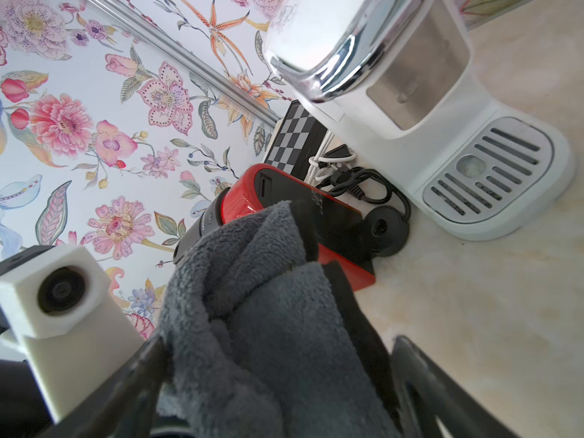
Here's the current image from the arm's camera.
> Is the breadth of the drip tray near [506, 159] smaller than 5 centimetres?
nope
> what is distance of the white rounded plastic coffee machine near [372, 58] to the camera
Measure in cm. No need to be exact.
12
